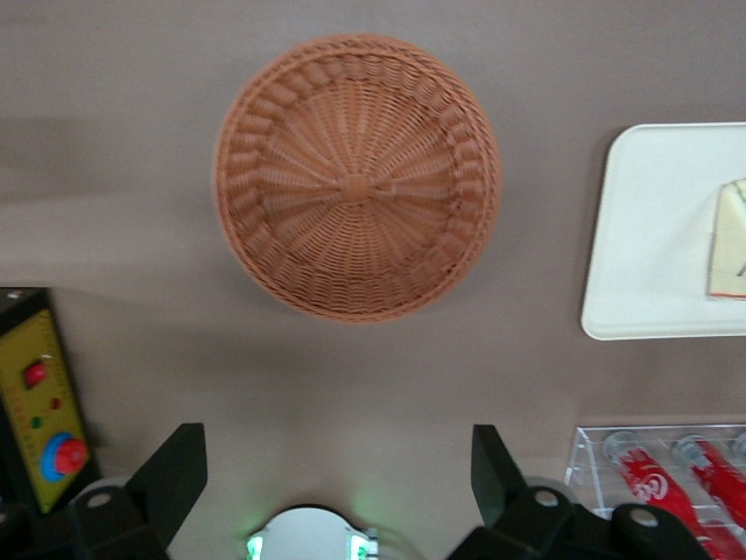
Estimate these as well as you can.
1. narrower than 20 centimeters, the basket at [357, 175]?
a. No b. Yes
a
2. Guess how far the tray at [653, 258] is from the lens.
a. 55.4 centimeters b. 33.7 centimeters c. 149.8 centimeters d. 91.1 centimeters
a
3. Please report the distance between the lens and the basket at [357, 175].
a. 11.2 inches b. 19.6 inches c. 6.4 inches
b
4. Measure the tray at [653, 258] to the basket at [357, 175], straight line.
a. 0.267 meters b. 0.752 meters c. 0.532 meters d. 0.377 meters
d
